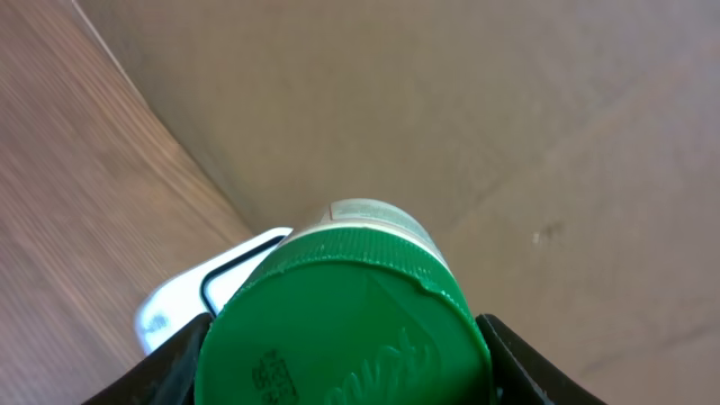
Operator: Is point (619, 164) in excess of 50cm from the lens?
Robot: No
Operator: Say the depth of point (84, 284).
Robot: Approx. 27.9cm
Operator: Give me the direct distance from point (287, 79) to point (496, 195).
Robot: Approx. 19.8cm
